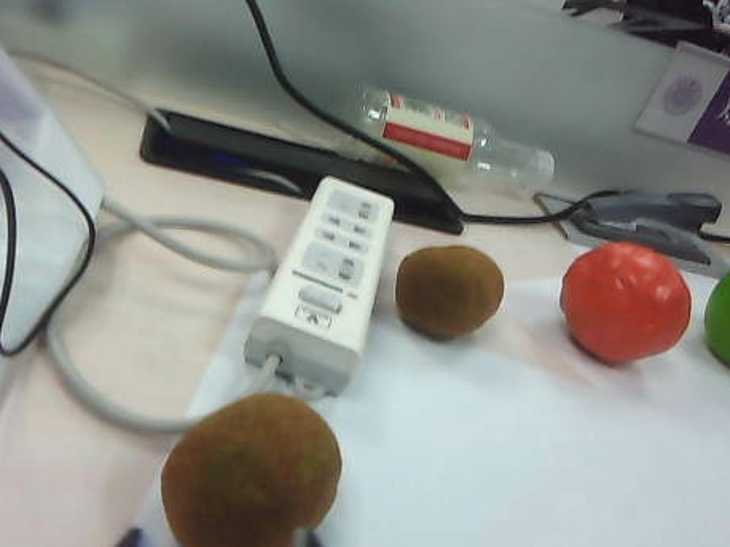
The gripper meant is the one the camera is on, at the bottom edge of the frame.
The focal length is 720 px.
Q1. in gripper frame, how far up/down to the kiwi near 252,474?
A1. 0.107 meters down.

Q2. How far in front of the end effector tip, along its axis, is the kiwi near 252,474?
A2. Roughly 0.115 meters.

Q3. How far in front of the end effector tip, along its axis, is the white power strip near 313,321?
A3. Roughly 0.231 meters.

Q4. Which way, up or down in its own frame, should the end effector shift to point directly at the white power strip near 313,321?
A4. Down.

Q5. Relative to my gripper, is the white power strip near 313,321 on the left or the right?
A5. Right.

